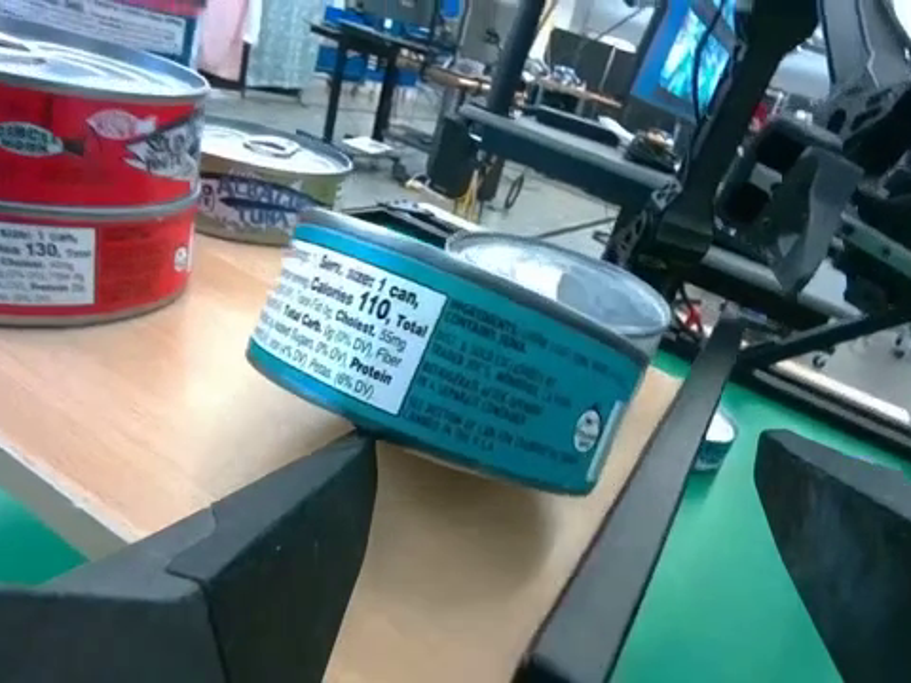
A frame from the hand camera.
the teal can left-right relation to gripper - left
depth to the teal can - 11 centimeters
